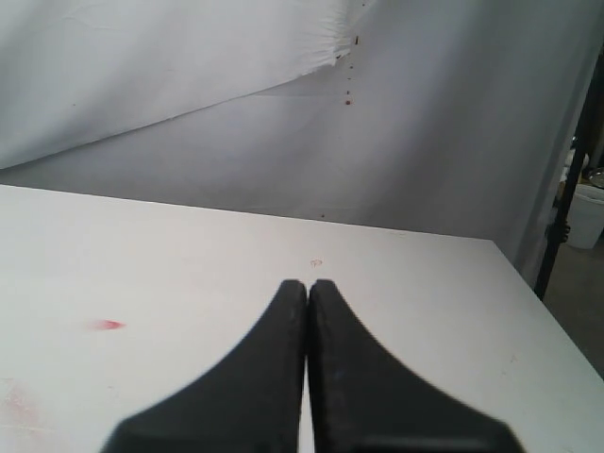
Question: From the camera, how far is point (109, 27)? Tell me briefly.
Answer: Around 64.4 cm.

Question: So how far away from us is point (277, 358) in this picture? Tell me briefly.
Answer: Around 7.8 cm.

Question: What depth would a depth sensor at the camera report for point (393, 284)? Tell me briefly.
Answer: Roughly 55.0 cm.

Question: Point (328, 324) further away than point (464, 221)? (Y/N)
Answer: N

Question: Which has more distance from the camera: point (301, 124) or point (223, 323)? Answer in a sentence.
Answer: Point (301, 124) is further.

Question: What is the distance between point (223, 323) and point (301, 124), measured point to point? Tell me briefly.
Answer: Just about 35.9 cm.

